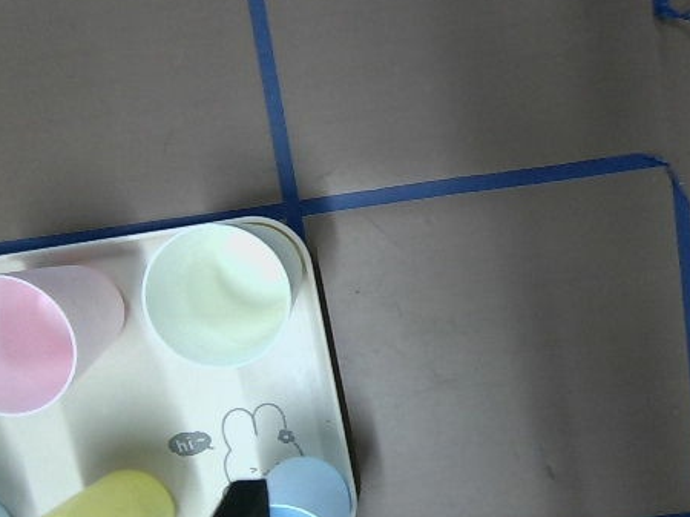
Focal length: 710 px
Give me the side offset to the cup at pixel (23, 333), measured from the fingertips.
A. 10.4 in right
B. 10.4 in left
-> B
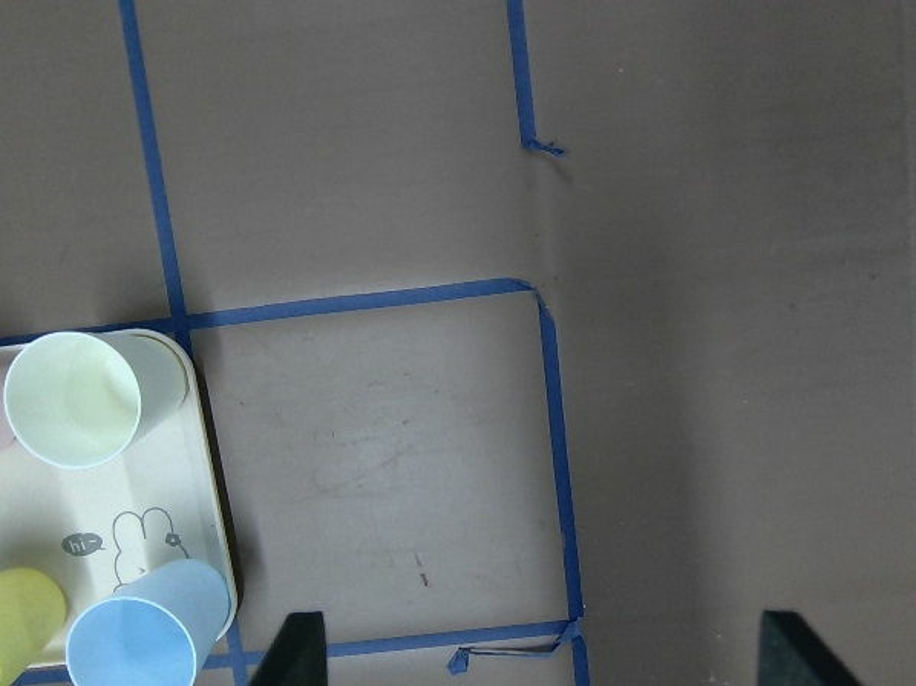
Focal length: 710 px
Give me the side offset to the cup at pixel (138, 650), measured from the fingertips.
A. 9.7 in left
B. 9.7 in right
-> A
